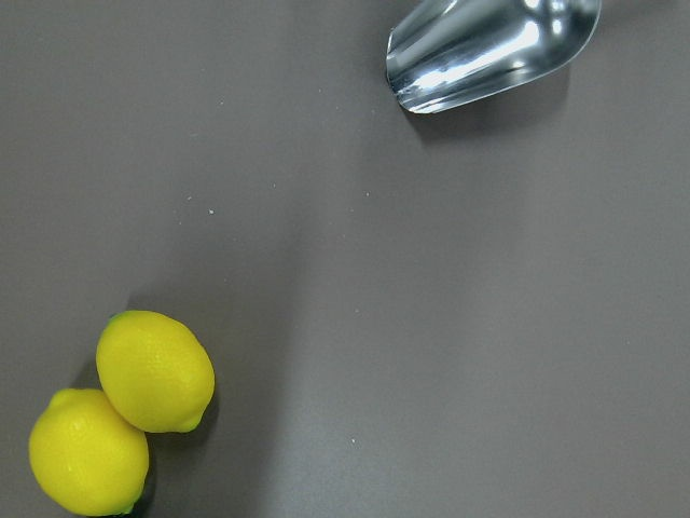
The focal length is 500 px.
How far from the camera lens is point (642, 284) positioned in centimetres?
37.2

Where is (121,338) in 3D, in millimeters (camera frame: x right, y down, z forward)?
(-146, 53, 324)

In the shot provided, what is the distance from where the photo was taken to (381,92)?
0.382m

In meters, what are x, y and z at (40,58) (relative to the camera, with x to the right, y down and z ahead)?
(-0.240, -0.156, 0.389)

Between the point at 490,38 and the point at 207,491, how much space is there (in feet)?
1.287

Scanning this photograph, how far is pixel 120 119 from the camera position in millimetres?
386

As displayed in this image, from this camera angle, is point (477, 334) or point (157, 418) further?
point (477, 334)

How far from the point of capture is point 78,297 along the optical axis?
14.96 inches

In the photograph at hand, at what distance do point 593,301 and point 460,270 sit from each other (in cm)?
10.1

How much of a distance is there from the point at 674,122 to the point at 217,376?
15.56 inches

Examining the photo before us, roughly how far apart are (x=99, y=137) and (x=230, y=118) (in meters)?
0.102

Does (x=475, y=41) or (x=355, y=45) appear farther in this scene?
(x=355, y=45)

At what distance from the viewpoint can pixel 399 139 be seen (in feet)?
1.248

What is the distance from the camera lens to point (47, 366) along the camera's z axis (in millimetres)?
378

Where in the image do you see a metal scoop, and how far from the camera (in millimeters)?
(484, 49), 361 millimeters

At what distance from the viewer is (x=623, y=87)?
1.241ft

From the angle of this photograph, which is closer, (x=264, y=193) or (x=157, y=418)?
(x=157, y=418)

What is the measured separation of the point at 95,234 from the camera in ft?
1.254
